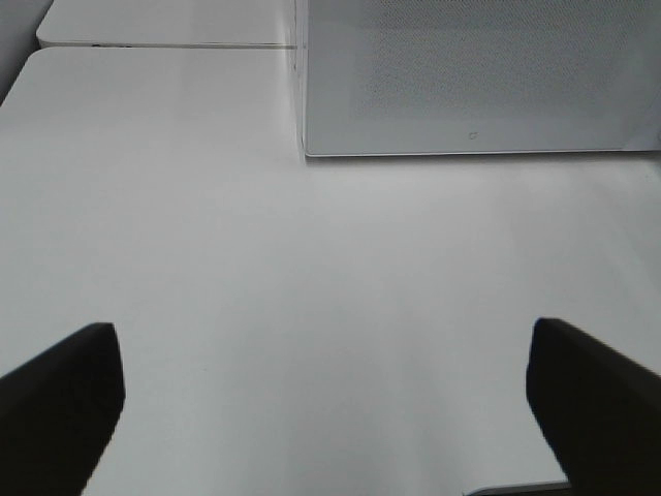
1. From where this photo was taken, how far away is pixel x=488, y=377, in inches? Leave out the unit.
14.7
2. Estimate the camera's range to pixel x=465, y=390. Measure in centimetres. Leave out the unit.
36.5
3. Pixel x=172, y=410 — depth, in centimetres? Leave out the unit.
35.2
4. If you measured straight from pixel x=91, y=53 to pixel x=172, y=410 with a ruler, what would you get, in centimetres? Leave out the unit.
48.6
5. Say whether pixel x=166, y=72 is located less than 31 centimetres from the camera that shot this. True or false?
false
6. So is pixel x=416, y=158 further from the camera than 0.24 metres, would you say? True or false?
true
